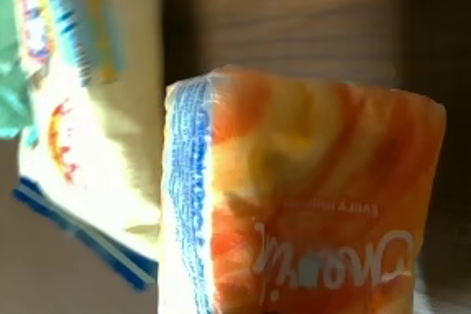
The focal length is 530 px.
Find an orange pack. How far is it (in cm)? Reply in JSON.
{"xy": [299, 158], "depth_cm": 9.2}
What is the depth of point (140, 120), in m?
0.173
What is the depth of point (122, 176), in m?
0.174
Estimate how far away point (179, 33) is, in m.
0.194
